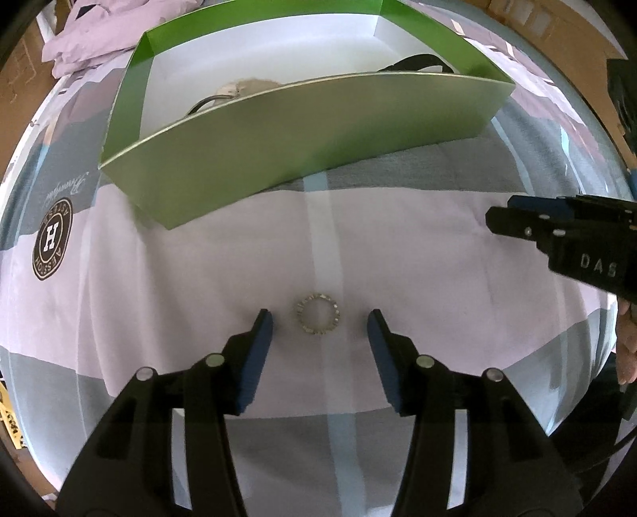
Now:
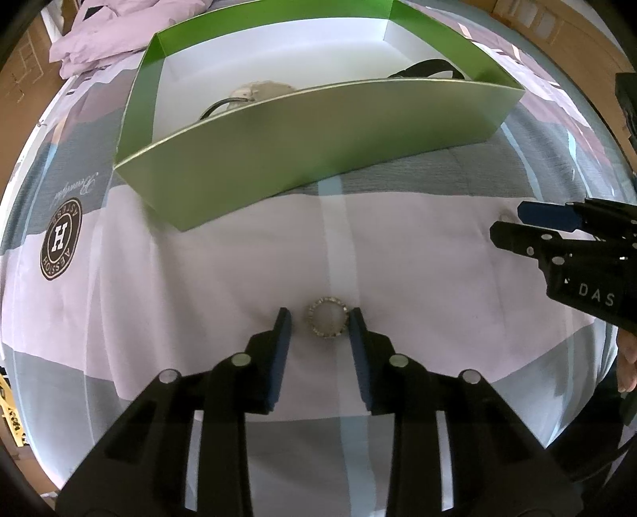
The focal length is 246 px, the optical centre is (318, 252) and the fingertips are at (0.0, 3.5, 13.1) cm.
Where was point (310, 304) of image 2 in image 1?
[299, 301]
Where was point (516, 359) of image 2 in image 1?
[509, 354]
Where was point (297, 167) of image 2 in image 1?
[283, 162]
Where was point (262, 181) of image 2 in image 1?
[248, 177]
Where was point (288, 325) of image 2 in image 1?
[269, 325]
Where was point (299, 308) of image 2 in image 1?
[286, 305]
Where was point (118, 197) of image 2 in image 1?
[106, 196]
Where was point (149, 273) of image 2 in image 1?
[137, 271]
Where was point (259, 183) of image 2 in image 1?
[245, 180]
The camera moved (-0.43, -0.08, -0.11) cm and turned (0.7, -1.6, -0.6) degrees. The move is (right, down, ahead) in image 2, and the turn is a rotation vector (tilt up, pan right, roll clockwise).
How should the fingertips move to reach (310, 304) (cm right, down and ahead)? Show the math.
Same point in image 1: (299, 301)
Lens distortion: small
Corrected for the turn = (299, 301) rotated by (-0.7, 1.6, 0.6) degrees = (305, 304)
Disparity in x = 305 − 310 = -5 px, too small to triangulate
Depth by eye ≈ 12.9 cm
Right of the camera = (x − centre x) × depth ÷ focal length = (310 − 318) × 12.9 ÷ 246 = -0.4 cm
Down from the camera = (y − centre y) × depth ÷ focal length = (304 − 252) × 12.9 ÷ 246 = 2.7 cm
From the fingertips = (right, down, depth) − fingertips = (-0.4, 2.7, 12.9) − (0.0, 3.5, 13.1) = (-0.4, -0.8, -0.2) cm
Between the fingers? yes
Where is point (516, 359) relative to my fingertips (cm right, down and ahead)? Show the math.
Same point in image 1: (509, 354)
Lens distortion: too large to triangulate
Depth by eye ≈ 11.8 cm
Right of the camera ≈ 14.1 cm
Down from the camera ≈ 7.6 cm
From the fingertips = (right, down, depth) − fingertips = (14.1, 7.6, 11.8) − (0.0, 3.5, 13.1) = (14.1, 4.1, -1.3) cm
Between the fingers? no
